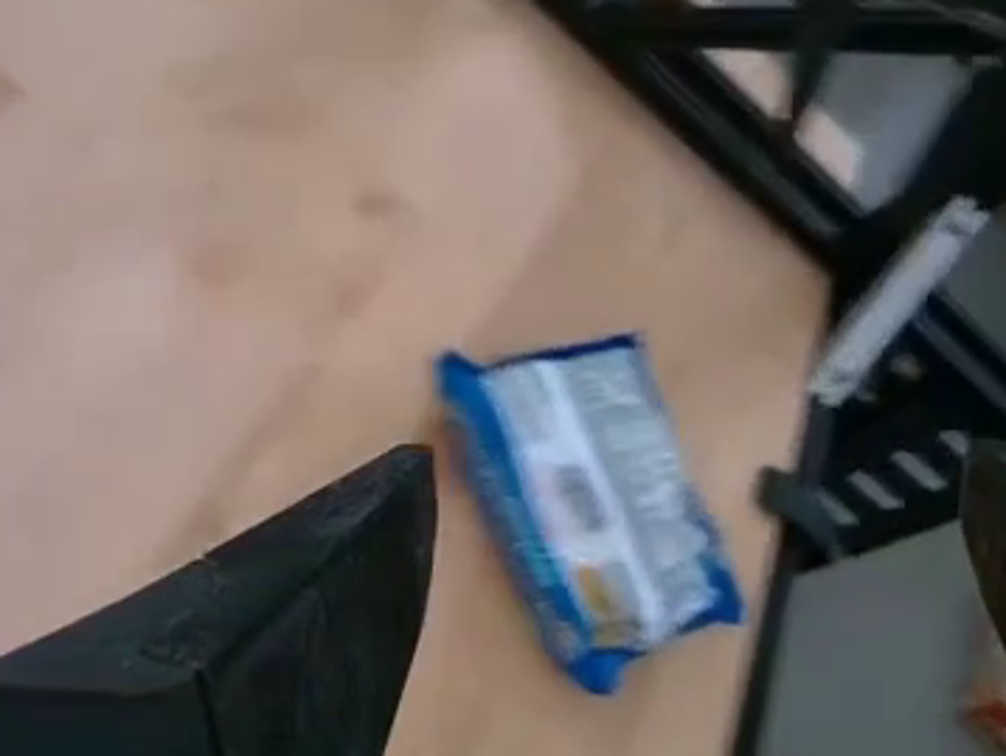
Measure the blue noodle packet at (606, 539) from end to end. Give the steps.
Physical size ~ 12.8 cm
Opposite edges: (532, 353), (650, 651)
Apparent size = sqrt((650 - 532)**2 + (651 - 353)**2) = 321 px
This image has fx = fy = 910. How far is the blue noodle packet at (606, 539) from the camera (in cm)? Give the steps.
Depth = focal length * physical size / apparent size = 910 * 12.8 / 321 = 36.3 cm
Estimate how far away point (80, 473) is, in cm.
28.2
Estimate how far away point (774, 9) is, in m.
0.526
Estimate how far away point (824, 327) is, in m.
0.591
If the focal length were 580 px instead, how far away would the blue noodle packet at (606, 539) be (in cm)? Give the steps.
Depth = focal length * physical size / apparent size = 580 * 12.8 / 321 = 23.1 cm
